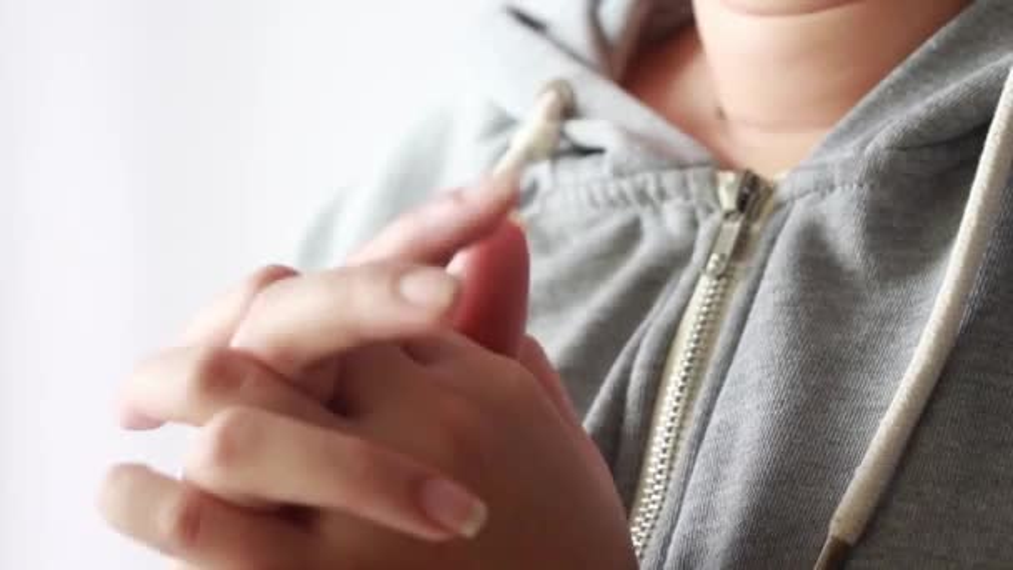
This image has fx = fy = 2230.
<question>Planning a pinch grasp on the zipper pull near column 737, row 222: how wide is it? [centimetres]</question>
<answer>Approx. 0.8 cm</answer>
<question>Tell me the distance from the viewpoint to the hoodie zipper near column 697, row 345. [centimetres]</question>
<answer>Approx. 65.0 cm</answer>
<question>From end to end, how long is the zipper pull near column 737, row 222? [centimetres]</question>
<answer>Approx. 3.3 cm</answer>
